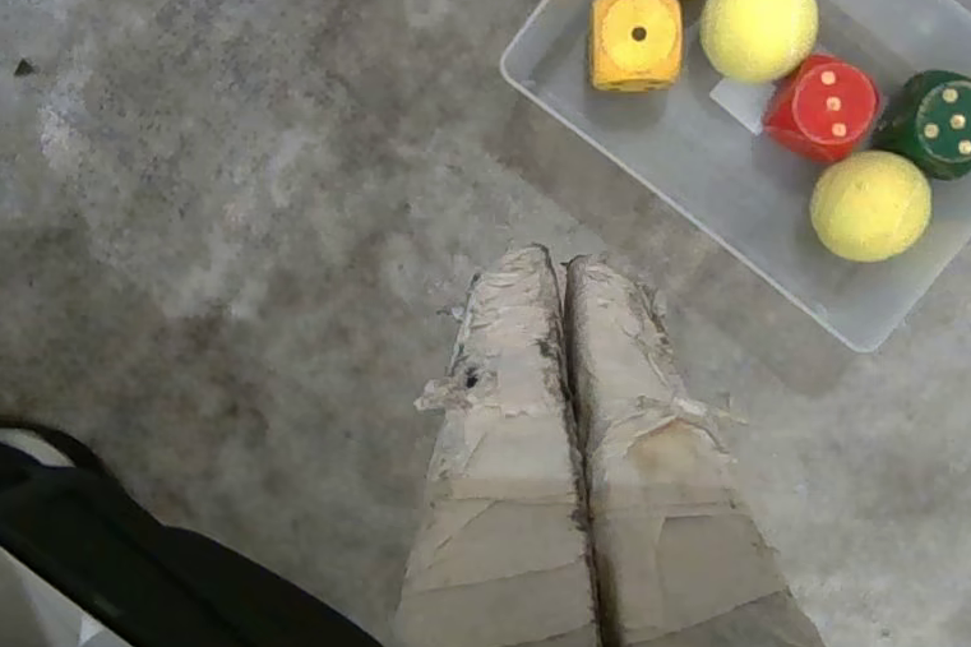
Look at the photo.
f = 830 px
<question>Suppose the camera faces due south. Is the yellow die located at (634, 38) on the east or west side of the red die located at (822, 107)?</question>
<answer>east</answer>
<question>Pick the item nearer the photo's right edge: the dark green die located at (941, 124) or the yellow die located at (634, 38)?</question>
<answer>the dark green die</answer>
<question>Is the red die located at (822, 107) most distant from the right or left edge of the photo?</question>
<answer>left</answer>
